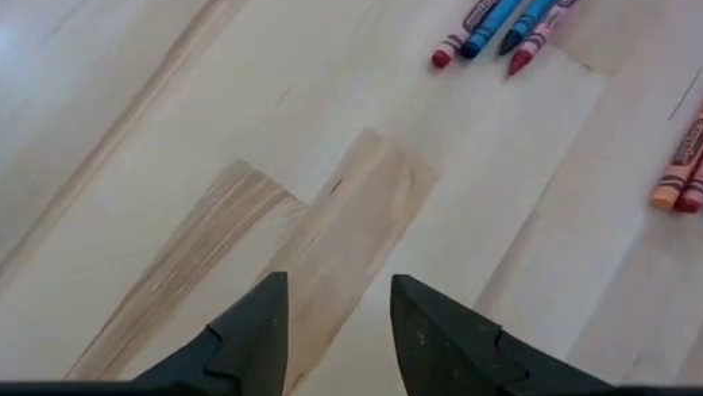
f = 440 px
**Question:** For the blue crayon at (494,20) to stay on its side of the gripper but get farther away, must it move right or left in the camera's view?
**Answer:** right

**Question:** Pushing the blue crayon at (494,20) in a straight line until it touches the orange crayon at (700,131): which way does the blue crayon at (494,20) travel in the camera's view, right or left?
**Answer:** right

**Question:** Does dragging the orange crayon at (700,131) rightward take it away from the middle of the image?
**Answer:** yes

